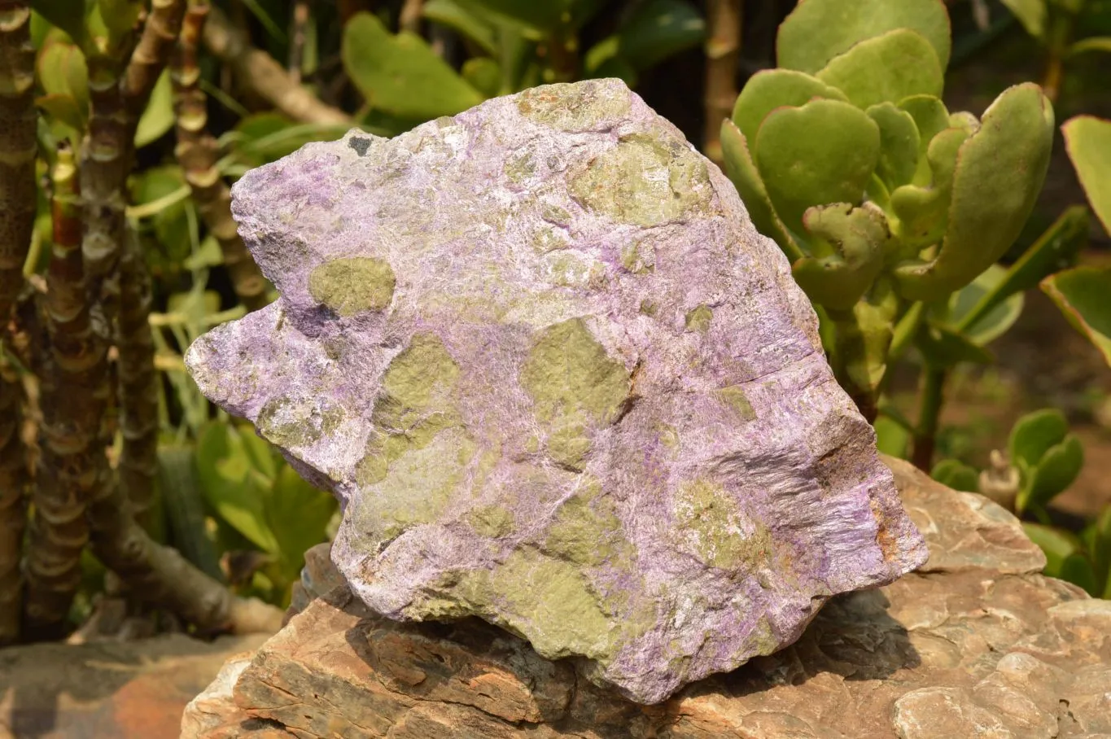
The thick succulent stem at 66,417 and the stichtite and serpentine rock at 559,386: which of them is farther from the lens? -> The thick succulent stem
width of the stichtite and serpentine rock at 559,386 in cm? -> 15.0 cm
The length of the green succulent leaf at 988,192 is what in cm? -> 7.0 cm
Does a 3.2 cm opening suffice to grasp the thick succulent stem at 66,417 across its width? -> Yep
